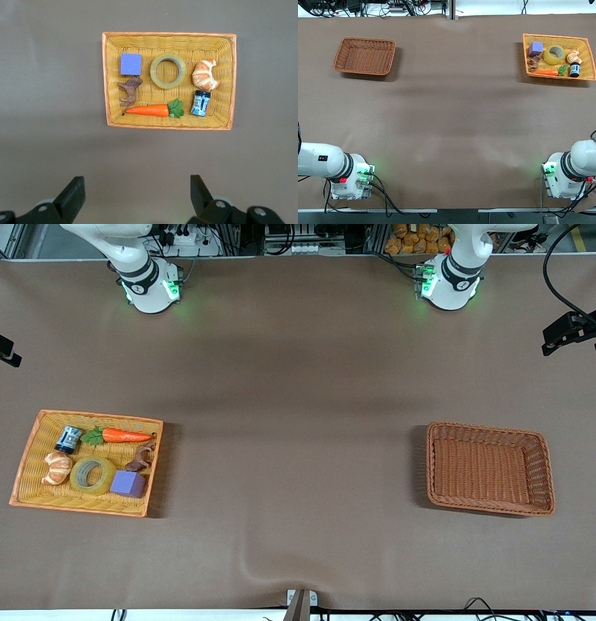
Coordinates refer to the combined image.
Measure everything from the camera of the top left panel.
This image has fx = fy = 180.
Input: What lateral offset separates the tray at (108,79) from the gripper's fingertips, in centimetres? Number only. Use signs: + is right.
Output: -11.3
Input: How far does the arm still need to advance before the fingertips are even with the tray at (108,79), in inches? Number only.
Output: 15.8
